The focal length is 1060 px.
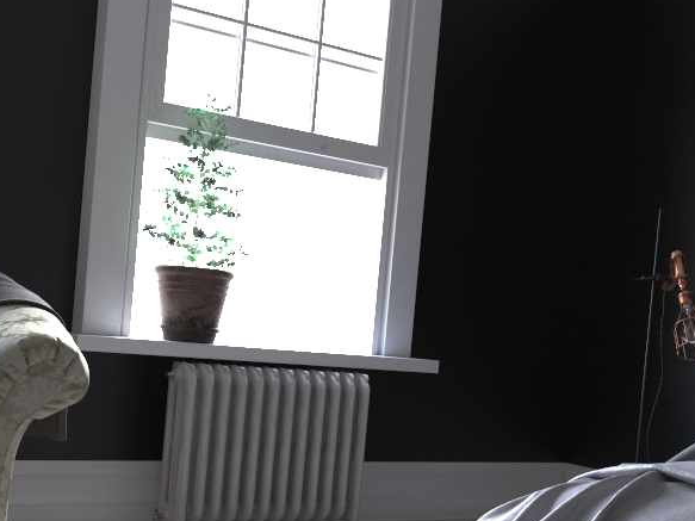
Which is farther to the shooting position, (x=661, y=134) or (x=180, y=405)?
(x=661, y=134)

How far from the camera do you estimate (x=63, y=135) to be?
4.76m

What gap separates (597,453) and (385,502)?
4.75 ft

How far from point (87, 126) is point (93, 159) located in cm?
19

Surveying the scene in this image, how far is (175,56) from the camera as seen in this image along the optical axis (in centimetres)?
498

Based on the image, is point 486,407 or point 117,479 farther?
point 486,407

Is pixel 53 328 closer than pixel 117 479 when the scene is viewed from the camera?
Yes

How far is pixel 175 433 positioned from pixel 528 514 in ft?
7.22

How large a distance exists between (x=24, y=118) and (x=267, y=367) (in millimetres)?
1565

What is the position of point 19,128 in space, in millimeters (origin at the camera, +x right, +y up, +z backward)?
(-1429, 573, -4654)

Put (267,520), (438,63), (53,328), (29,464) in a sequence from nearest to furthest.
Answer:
(53,328)
(29,464)
(267,520)
(438,63)

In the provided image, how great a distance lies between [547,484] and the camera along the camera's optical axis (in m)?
6.42

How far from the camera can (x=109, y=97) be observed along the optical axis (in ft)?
15.6

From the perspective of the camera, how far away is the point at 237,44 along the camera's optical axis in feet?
17.0

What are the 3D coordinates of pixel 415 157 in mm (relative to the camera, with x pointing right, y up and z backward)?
(360, 539, -5697)

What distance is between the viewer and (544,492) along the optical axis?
10.0 ft

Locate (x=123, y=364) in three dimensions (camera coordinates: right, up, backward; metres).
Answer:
(-1.05, -0.48, -4.90)

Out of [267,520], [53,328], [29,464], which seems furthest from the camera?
[267,520]

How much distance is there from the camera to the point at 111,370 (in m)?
4.87

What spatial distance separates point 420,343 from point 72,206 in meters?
2.11

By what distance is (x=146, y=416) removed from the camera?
4963 millimetres

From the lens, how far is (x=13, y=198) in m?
4.63

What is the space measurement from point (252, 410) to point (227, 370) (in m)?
0.24
